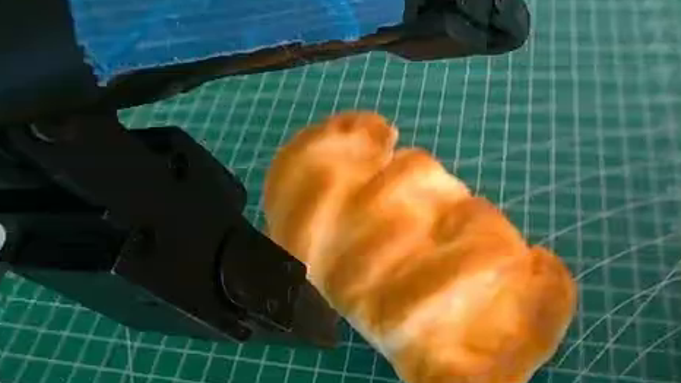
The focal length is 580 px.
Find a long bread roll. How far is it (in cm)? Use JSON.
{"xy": [418, 275], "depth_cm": 16.6}
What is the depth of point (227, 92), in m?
0.277
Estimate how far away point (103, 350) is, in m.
0.205
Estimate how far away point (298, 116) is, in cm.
26.3
